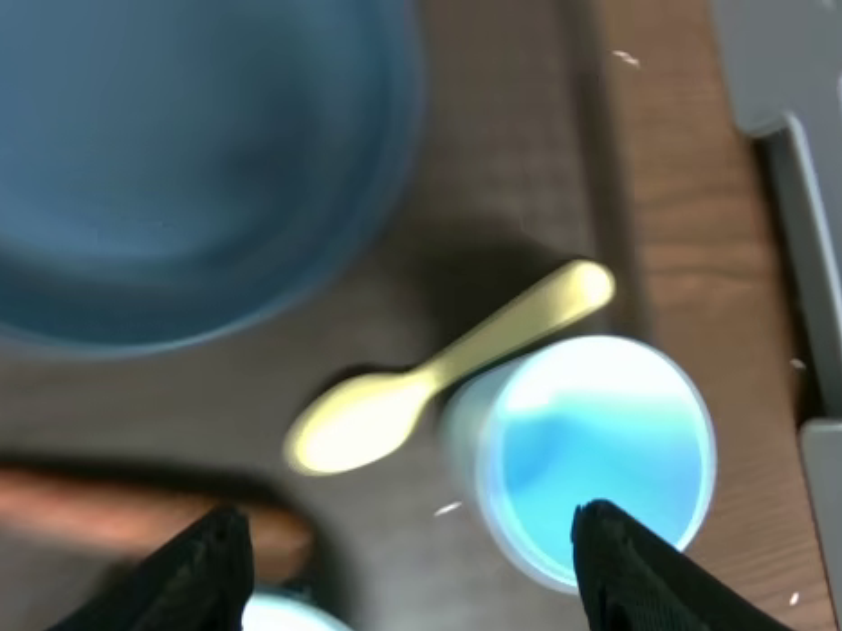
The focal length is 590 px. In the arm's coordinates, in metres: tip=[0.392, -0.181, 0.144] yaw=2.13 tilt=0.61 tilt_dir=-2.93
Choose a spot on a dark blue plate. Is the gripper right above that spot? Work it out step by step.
Dark blue plate: pixel (121, 163)
Going straight down, the gripper lands at: (319, 447)
Gap right in the image ≈ -0.083 m
Gap up in the image ≈ 0.114 m
Image right, in the arm's axes = (cos(yaw), sin(yaw)) = (cos(2.13), sin(2.13)) = (-0.531, 0.848)
Image up, in the arm's axes = (-sin(yaw), cos(yaw)) = (-0.848, -0.531)
Move = gap right × image right + gap up × image up = -0.083 × (-0.531, 0.848) + 0.114 × (-0.848, -0.531) = (-0.053, -0.131) m
Goal = tip + move = (0.392, -0.181) + (-0.053, -0.131) = (0.339, -0.312) m
Length of the move = √((-0.053)² + (-0.131)²) = 0.141 m
Lined up (within 0.02 m)? 0.141 ≥ 0.02, so no
